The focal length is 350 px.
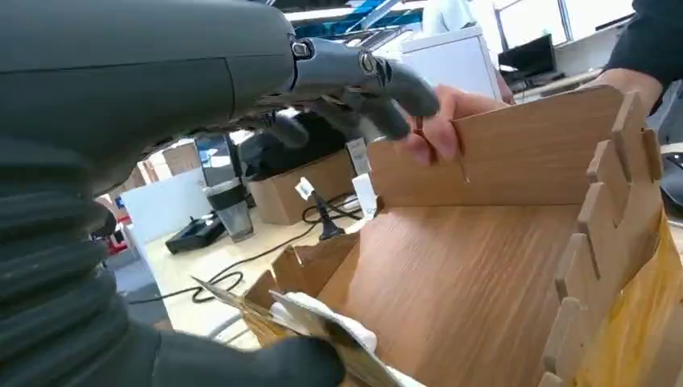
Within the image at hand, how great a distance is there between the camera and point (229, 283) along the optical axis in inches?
21.15

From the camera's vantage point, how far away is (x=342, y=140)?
87.1 centimetres
